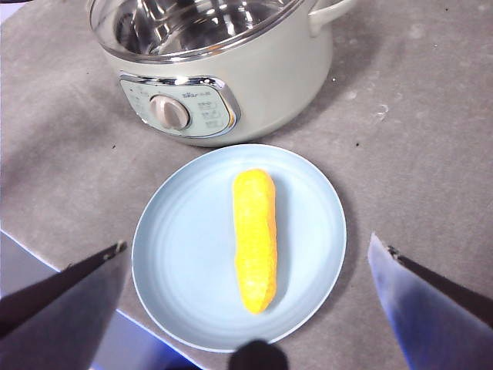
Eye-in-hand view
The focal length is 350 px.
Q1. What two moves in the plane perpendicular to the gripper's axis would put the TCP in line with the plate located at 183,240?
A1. 6.8 cm to the left, 10.6 cm down.

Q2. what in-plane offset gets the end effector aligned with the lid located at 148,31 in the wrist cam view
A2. 12.7 cm to the left, 9.2 cm up.

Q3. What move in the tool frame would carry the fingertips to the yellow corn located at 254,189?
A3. 0.2 cm to the right, 4.7 cm down, 18.0 cm forward.

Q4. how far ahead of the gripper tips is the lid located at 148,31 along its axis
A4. 35.0 cm.

